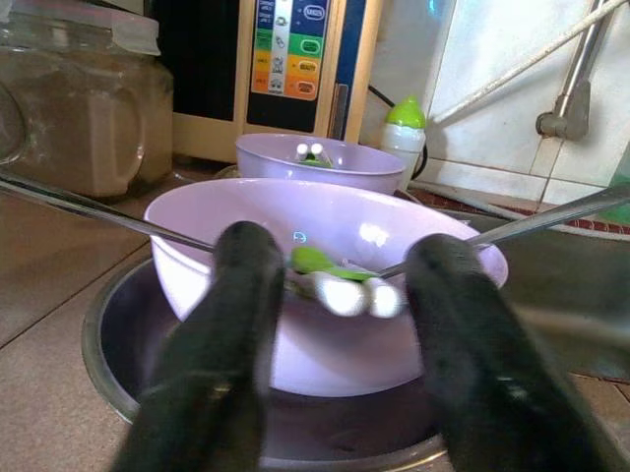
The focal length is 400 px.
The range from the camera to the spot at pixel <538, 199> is 0.59 metres.
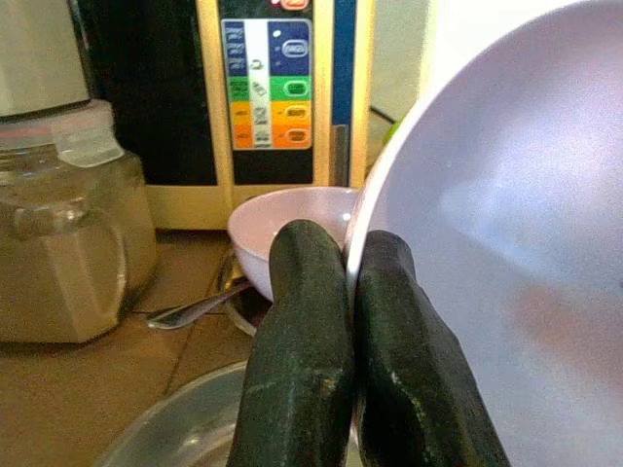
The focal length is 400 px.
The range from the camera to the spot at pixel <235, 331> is 0.28 metres.
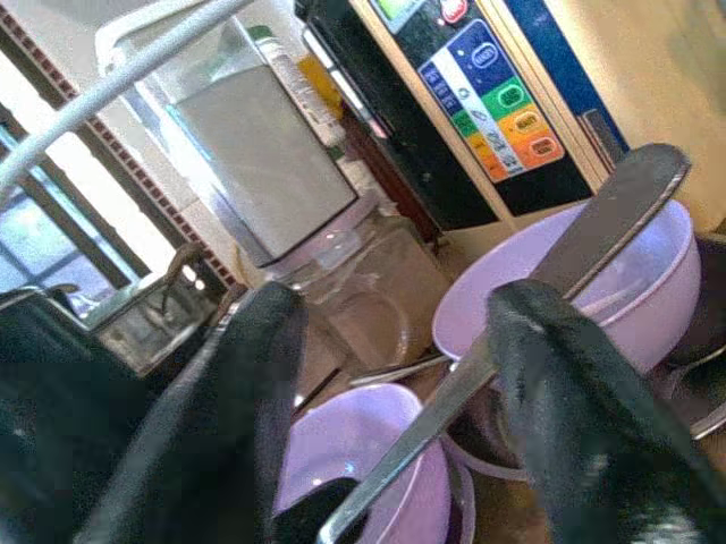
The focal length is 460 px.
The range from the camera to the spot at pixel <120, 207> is 0.87 metres.
